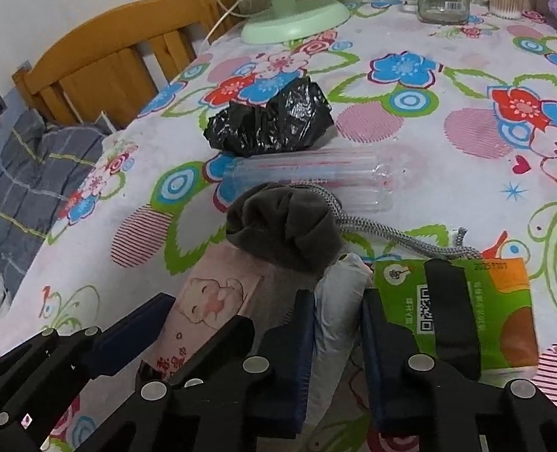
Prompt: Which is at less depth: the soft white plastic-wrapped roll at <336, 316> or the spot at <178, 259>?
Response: The soft white plastic-wrapped roll at <336, 316>

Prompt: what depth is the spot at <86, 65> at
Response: About 74.4 cm

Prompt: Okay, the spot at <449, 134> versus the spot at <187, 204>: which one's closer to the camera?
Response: The spot at <449, 134>

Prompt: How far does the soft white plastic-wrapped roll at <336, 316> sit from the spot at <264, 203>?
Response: About 5.8 cm

